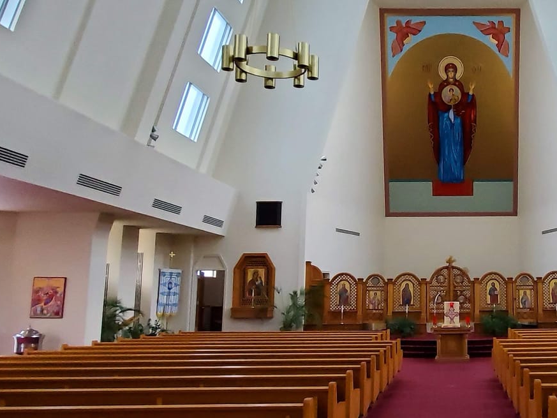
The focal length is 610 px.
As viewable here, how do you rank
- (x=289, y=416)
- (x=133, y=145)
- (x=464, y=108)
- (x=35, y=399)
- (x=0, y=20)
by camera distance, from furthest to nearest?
(x=464, y=108), (x=133, y=145), (x=0, y=20), (x=35, y=399), (x=289, y=416)

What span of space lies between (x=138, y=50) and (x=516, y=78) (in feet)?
36.4

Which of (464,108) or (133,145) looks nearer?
(133,145)

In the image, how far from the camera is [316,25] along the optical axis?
46.8 feet

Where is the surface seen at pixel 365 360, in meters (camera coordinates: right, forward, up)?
(0.86, 5.83, -1.45)

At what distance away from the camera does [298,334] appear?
1043 cm

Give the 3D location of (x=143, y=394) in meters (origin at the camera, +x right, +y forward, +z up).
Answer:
(-0.73, 4.10, -1.11)

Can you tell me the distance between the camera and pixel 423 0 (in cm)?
1639

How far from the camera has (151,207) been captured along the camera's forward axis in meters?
11.8

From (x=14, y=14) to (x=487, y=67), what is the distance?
12.6 metres

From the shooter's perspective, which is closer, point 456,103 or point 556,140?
point 556,140

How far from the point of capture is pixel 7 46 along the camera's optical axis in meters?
8.25

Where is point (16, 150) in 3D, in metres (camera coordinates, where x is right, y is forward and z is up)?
(-2.84, 8.45, 0.69)

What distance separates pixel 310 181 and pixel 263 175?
43.1 inches

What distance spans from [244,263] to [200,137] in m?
2.99

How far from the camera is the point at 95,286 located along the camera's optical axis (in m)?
11.7

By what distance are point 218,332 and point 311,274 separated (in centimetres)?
281

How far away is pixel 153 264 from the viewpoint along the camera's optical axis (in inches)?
600

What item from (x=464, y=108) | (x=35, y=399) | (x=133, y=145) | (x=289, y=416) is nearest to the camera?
(x=289, y=416)

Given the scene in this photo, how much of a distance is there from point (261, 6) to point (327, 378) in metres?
11.0

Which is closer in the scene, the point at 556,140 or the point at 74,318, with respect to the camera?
the point at 74,318

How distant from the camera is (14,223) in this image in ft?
40.5

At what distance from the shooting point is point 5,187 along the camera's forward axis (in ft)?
31.0
